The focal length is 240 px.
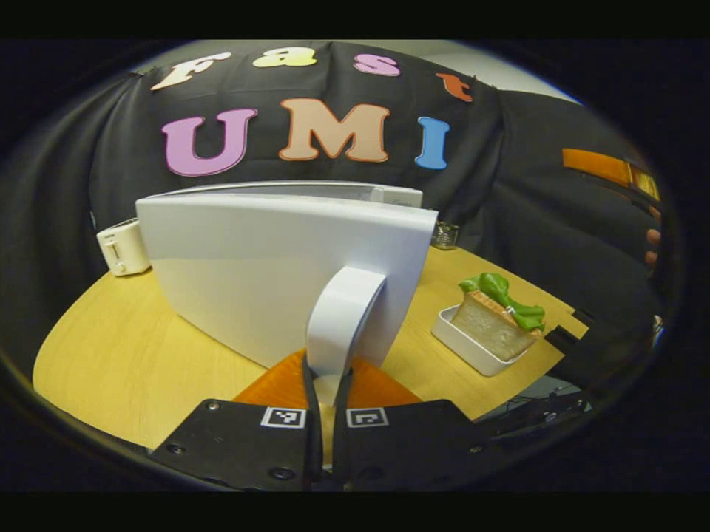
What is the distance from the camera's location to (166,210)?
6.14 inches

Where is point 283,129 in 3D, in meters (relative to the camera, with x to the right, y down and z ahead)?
(-0.202, -0.477, 0.587)

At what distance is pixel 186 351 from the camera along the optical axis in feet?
0.813

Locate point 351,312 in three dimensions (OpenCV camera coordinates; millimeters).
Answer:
(-1, 23, 99)

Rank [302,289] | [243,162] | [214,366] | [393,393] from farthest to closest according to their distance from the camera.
1. [243,162]
2. [214,366]
3. [302,289]
4. [393,393]

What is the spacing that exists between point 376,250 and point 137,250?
2.021 feet

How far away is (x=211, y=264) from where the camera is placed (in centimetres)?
16.3

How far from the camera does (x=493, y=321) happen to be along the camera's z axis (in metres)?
0.244

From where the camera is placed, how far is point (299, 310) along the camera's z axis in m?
0.147

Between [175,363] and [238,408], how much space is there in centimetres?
26.4

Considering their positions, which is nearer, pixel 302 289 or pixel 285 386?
pixel 285 386

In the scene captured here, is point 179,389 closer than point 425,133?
Yes

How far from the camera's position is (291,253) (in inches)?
4.99

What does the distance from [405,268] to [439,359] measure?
24.8 cm

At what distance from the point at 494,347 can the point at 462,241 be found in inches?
30.47

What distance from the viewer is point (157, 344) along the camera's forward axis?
0.793ft

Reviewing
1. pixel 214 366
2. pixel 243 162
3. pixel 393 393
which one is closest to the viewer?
pixel 393 393

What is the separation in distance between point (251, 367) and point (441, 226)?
717mm

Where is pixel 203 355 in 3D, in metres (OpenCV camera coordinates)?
(-0.202, 0.138, 0.250)

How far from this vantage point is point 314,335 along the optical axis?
4.01 inches

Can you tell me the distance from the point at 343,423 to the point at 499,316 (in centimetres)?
24.2

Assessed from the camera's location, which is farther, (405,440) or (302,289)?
(302,289)

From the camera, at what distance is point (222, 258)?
0.503ft
